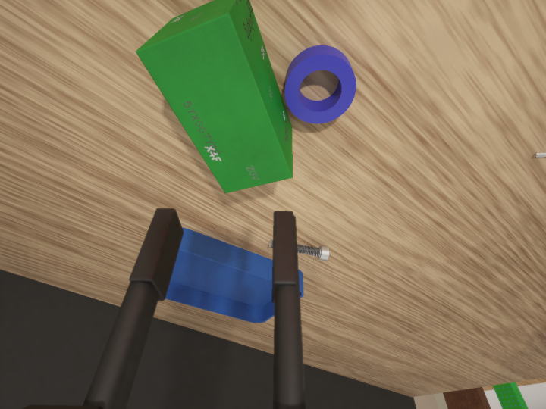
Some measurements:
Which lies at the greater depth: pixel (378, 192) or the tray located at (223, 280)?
The tray located at (223, 280) is farther.
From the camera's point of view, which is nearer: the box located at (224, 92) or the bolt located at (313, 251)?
That's the box.
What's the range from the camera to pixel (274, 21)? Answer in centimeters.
Roughly 19.9 cm.
